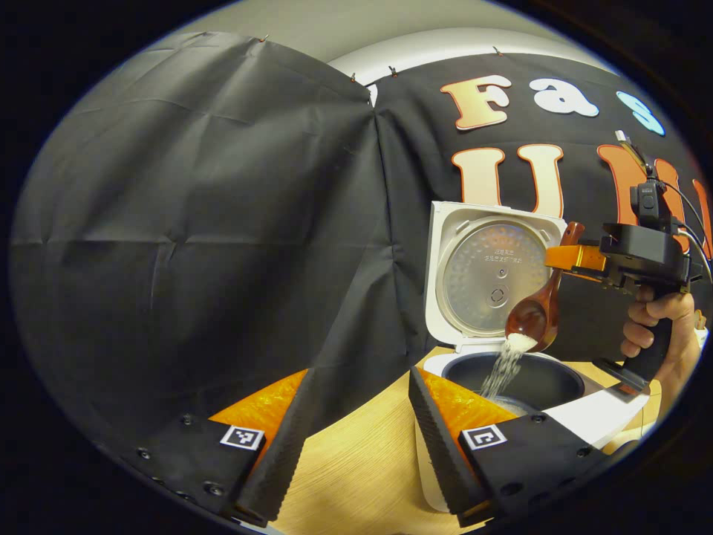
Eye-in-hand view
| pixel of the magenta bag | Not visible. |
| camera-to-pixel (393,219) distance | 0.817 metres. |
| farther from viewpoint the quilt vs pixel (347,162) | No quilt in view. |
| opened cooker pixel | (523,378) |
